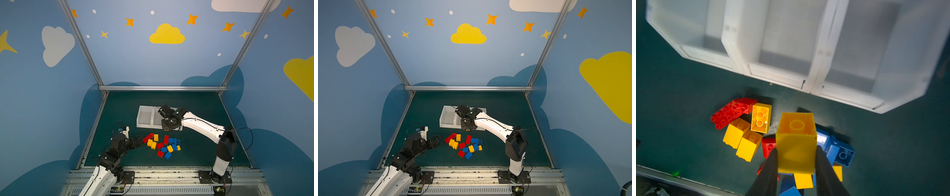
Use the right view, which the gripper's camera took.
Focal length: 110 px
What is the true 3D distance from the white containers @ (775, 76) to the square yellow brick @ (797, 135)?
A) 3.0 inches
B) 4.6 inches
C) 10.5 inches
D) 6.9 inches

B) 4.6 inches

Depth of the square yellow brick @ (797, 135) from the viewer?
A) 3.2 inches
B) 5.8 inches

A) 3.2 inches

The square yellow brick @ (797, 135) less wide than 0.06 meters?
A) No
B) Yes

B) Yes

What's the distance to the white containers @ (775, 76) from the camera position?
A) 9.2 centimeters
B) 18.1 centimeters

B) 18.1 centimeters

